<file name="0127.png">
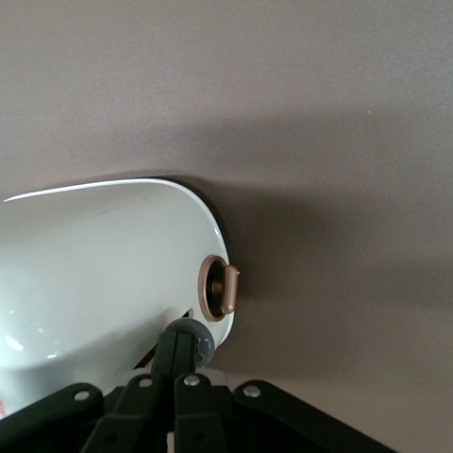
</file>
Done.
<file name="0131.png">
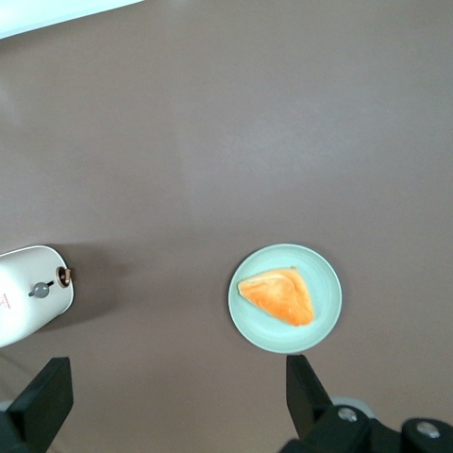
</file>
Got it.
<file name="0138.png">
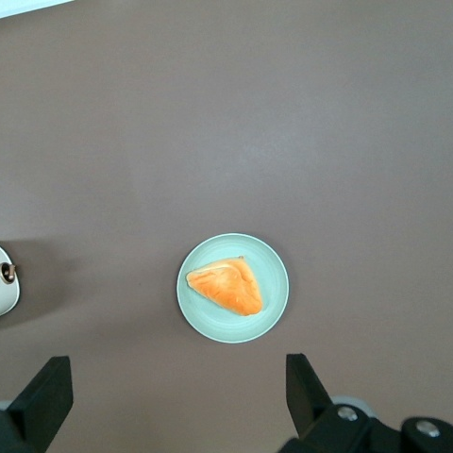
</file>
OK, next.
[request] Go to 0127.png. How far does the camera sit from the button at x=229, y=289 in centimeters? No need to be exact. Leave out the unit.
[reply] 22
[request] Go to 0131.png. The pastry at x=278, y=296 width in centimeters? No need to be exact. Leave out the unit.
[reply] 9
